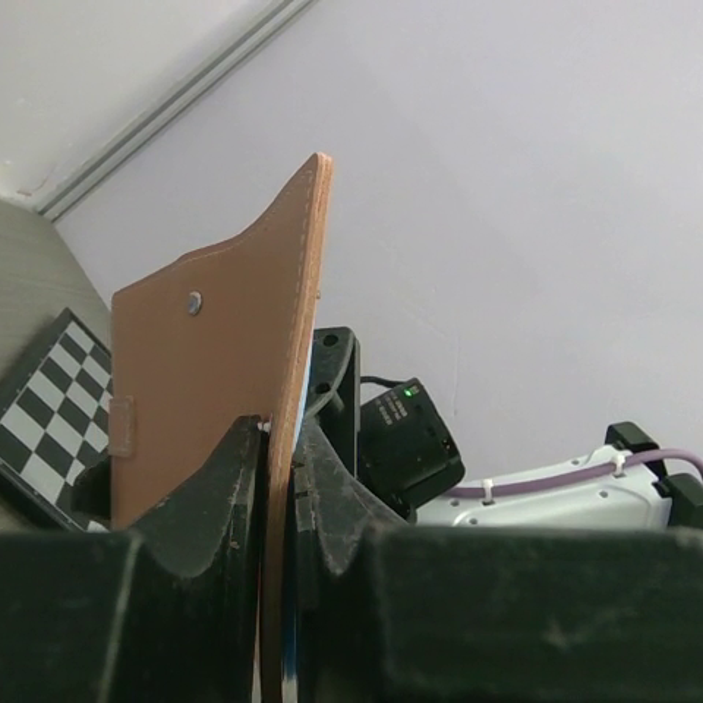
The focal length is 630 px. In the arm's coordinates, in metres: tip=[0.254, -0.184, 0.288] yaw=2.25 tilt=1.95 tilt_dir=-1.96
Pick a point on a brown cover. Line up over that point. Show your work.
Brown cover: pixel (213, 381)
Where the gripper would land: left of the picture
Offset right in the picture ≈ -0.014 m (measured in the arm's xy plane; from this camera angle, the point appears right of the landing spot)
Offset up in the picture ≈ 0.021 m
Picture right, in the arm's axes = (cos(yaw), sin(yaw)) = (cos(2.25), sin(2.25)) = (-0.628, 0.778)
Picture up, in the arm's axes = (-sin(yaw), cos(yaw)) = (-0.778, -0.628)
Move = offset right · picture right + offset up · picture up = -0.014 · (-0.628, 0.778) + 0.021 · (-0.778, -0.628) = (-0.008, -0.024) m
Target = tip + move = (0.254, -0.184) + (-0.008, -0.024) = (0.246, -0.208) m
Distance to move = √((-0.008)² + (-0.024)²) = 0.025 m
Lined up before moving (within 0.02 m)? 0.025 ≥ 0.02, so no
